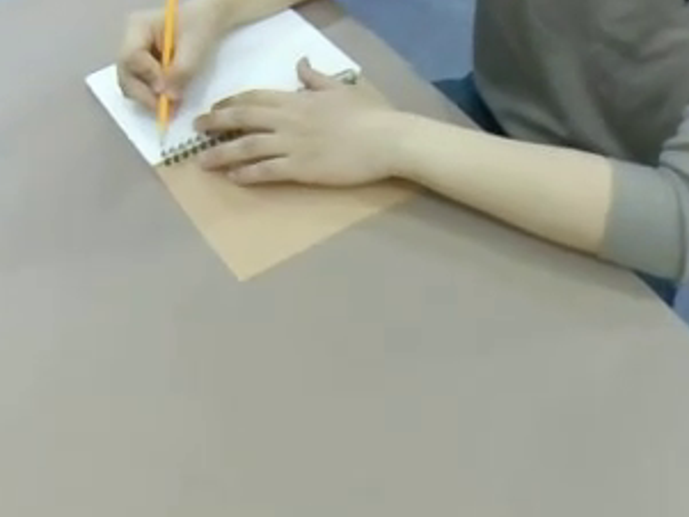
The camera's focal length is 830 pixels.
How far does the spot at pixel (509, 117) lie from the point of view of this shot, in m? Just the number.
0.909
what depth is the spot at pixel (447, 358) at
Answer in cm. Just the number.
57.0
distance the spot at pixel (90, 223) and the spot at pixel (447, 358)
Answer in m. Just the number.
0.296
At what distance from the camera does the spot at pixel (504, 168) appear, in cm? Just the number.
61.7
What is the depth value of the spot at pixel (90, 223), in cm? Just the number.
63.6
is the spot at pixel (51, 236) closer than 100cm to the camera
Yes
